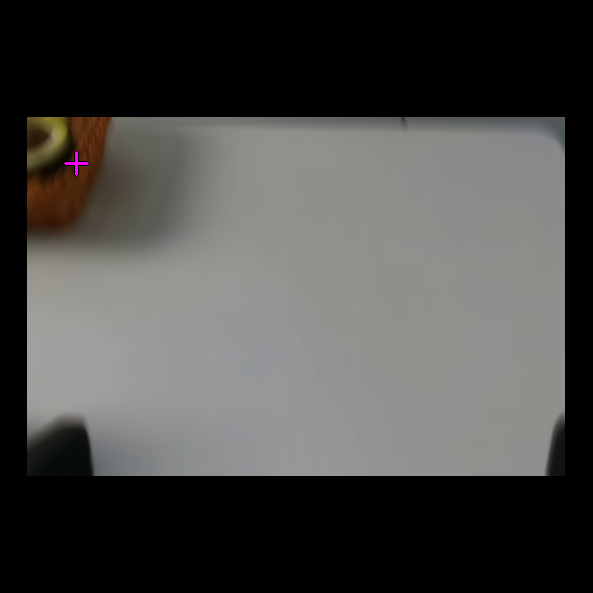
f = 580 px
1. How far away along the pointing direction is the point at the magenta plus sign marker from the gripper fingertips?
400mm.
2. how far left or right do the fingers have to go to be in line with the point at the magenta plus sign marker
Left: 187mm.
